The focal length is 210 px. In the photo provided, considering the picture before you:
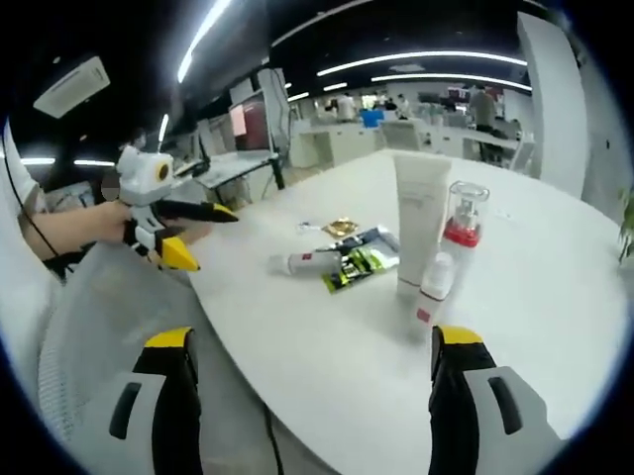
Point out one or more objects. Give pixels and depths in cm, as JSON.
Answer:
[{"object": "packet", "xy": [359, 260], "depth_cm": 34.7}, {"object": "tall tube", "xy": [419, 223], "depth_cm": 20.1}, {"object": "spray bottle", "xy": [433, 287], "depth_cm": 16.0}]

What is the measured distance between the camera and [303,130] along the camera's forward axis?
3409 mm

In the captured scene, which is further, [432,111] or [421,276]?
[432,111]

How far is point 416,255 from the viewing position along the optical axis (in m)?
0.22

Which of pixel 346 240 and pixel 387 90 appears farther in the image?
pixel 387 90

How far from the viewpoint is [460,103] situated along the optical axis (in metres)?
3.10

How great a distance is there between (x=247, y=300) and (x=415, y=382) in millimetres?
271

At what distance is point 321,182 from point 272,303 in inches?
21.35

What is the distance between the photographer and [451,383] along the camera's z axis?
5.0 centimetres

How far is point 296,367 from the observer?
8.30 inches

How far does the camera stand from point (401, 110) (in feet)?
14.06

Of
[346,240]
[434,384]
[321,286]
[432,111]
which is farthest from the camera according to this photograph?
[432,111]

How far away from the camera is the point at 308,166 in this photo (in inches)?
141.84

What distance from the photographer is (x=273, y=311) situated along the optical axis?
0.29 meters

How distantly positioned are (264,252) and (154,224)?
0.814ft

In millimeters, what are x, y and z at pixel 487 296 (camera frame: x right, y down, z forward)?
(256, 85, 221)

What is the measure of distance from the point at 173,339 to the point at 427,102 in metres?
5.78

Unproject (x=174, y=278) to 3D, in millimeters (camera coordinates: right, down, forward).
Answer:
(-284, 82, 359)
